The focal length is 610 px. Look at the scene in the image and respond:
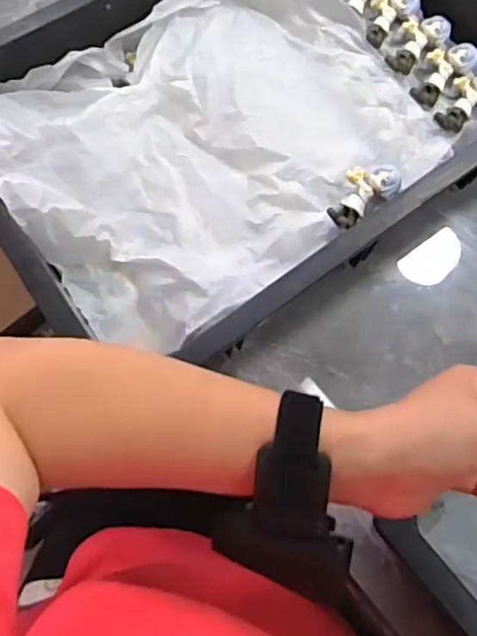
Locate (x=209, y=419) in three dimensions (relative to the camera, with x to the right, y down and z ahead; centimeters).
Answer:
(-1.4, 4.8, 30.3)

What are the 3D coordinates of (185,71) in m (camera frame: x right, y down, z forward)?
(-0.045, -0.207, 0.488)

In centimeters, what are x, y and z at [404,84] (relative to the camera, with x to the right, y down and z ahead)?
(15.1, -21.2, 52.9)

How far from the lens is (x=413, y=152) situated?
50.4 centimetres

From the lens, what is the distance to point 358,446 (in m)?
0.298

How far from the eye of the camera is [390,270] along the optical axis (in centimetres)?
51.0

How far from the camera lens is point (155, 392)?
0.300m

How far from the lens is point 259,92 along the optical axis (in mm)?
490

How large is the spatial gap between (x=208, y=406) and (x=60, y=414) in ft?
0.229

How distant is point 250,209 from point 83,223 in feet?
0.431

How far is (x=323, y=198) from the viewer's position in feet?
1.625

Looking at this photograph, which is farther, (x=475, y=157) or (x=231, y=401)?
(x=475, y=157)

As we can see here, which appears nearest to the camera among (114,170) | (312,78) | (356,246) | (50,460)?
(50,460)

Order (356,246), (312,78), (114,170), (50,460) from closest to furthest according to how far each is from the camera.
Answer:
(50,460) < (356,246) < (114,170) < (312,78)

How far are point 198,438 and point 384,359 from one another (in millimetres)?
229

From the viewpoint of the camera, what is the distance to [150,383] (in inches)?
11.81

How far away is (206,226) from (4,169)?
15.5 cm

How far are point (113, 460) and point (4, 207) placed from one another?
208mm

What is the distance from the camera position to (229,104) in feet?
1.574

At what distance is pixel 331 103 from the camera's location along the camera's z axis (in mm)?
515

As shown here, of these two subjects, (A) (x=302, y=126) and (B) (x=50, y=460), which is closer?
(B) (x=50, y=460)

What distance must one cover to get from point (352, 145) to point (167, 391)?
0.993 ft
